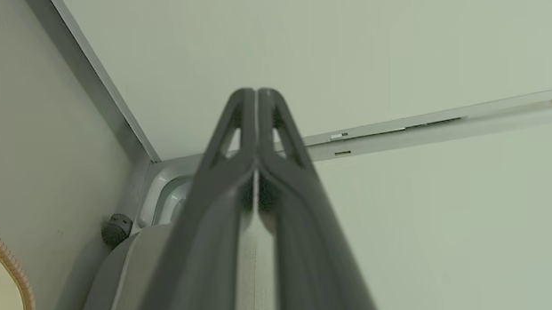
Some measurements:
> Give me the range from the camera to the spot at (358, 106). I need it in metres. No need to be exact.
0.85 metres, roughly.
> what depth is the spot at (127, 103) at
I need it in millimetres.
Roughly 844 millimetres.
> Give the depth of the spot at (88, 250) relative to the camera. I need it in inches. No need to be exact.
The camera is 32 inches from the spot at (88, 250).
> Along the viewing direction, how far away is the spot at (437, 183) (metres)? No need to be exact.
1.00 metres from the camera.
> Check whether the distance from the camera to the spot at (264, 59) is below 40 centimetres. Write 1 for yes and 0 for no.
0
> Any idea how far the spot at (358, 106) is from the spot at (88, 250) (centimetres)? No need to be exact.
I'd say 58 centimetres.
